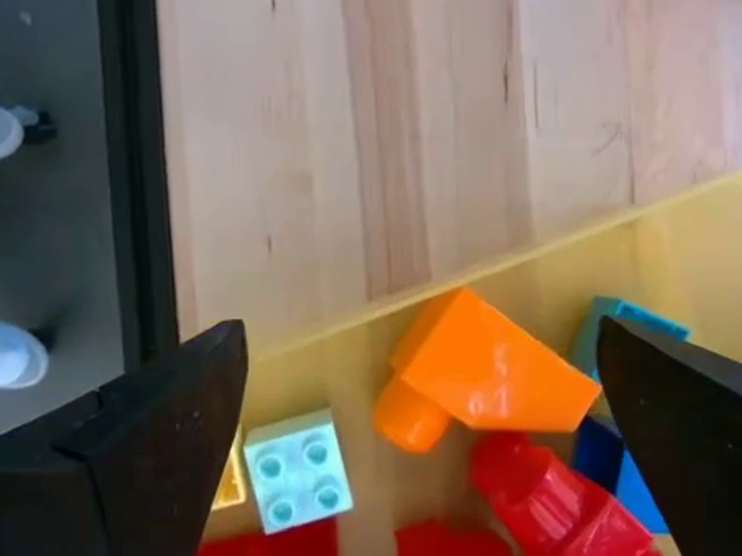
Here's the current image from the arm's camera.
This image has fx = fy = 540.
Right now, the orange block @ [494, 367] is 76 mm from the gripper tips.
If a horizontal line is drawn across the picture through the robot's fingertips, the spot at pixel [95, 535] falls below it.
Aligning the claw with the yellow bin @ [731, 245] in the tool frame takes 140 mm to the right and 21 mm down.
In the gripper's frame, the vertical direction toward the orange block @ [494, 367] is down.
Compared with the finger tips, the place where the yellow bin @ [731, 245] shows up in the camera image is higher.
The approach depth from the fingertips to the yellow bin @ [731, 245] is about 122 mm.
